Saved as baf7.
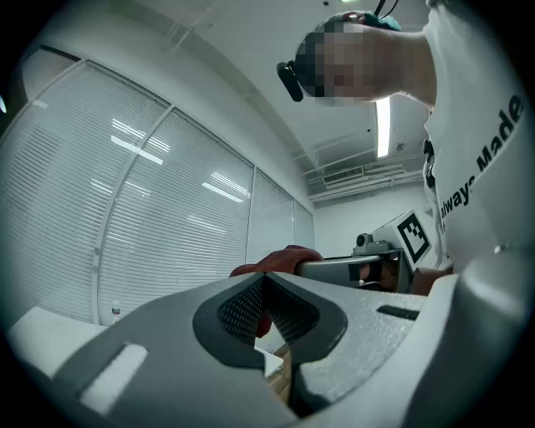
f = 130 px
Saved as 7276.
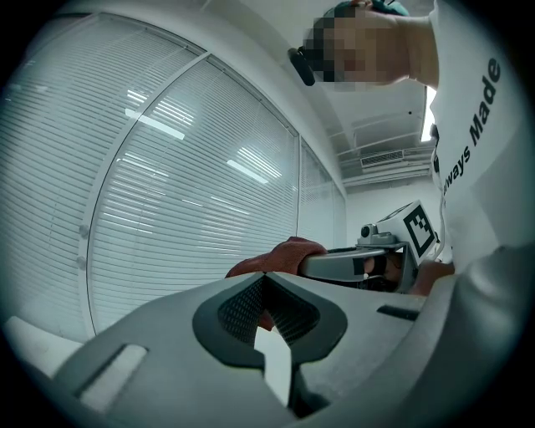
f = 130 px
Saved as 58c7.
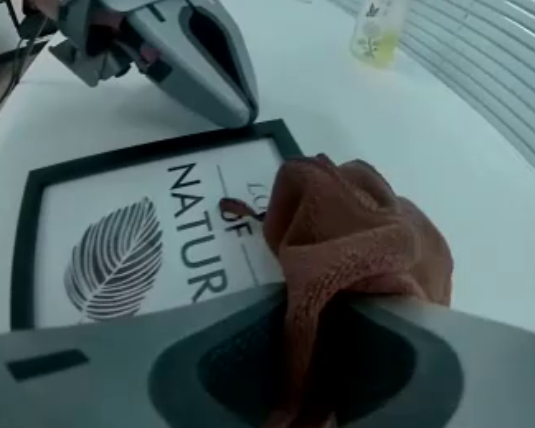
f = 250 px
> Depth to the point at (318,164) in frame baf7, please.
9.2 ft
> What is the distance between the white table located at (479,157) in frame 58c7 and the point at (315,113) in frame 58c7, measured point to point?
0.7 ft
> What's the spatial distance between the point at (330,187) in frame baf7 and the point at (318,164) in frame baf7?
1.9 ft
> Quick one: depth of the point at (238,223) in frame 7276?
2.0 ft
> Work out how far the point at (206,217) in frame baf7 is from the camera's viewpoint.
3.1 ft
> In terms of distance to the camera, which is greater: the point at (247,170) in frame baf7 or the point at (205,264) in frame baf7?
the point at (247,170) in frame baf7
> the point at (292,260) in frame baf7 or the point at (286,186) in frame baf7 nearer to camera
the point at (292,260) in frame baf7
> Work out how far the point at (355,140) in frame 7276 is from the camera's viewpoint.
6.7 ft
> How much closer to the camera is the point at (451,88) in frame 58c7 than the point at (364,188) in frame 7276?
7.7 ft
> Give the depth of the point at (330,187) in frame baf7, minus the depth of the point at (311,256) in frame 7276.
8.7 ft
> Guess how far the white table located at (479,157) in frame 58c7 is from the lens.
0.7 ft
